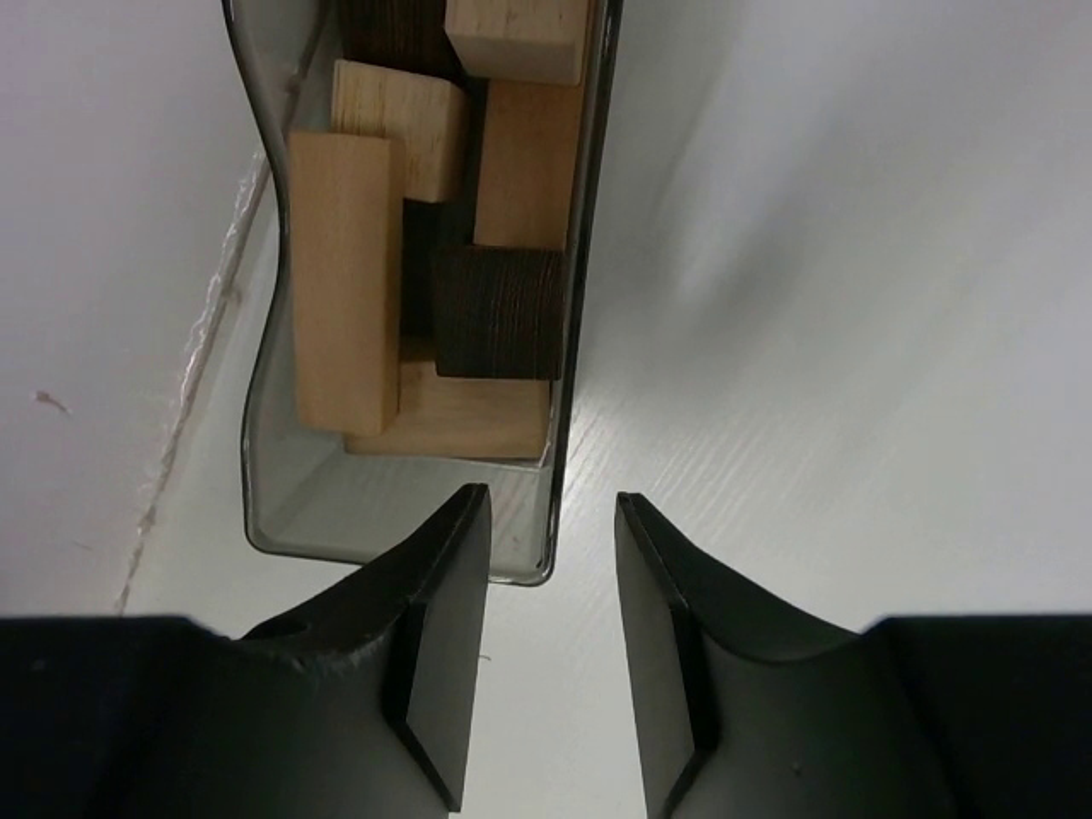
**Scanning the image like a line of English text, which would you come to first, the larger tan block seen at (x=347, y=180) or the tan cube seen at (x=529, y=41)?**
The larger tan block

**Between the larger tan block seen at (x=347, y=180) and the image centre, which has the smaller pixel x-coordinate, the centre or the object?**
The object

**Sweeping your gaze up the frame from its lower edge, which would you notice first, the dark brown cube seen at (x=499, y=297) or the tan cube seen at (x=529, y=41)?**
The dark brown cube

